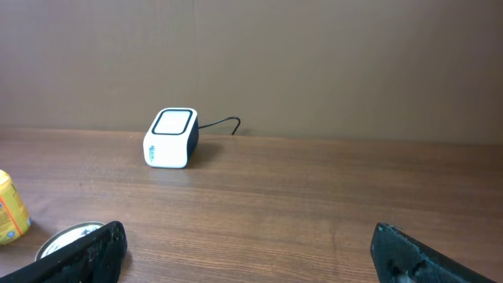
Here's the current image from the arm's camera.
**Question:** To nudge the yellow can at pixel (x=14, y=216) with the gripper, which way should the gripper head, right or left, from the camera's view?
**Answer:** left

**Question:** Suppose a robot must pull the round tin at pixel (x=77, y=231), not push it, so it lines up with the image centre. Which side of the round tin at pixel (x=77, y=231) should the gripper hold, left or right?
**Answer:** right

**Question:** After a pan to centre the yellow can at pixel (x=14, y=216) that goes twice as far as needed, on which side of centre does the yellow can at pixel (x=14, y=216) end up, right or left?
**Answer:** right

